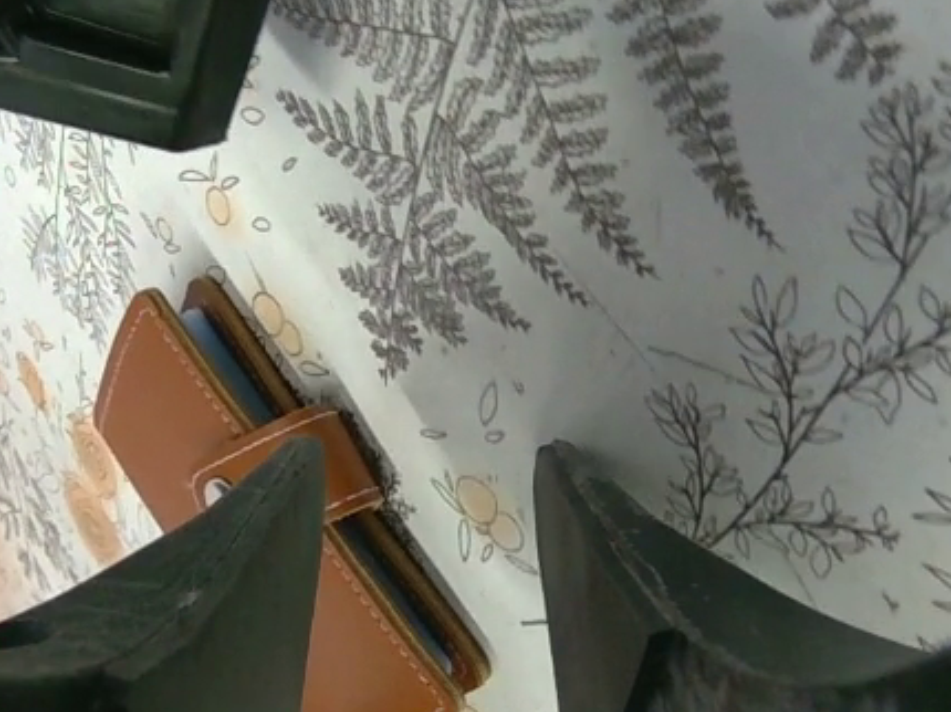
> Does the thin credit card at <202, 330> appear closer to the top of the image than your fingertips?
yes
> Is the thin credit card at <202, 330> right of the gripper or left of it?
left
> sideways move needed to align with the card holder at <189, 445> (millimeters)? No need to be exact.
left: 54 mm
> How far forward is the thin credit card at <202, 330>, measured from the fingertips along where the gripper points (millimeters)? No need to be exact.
55 mm
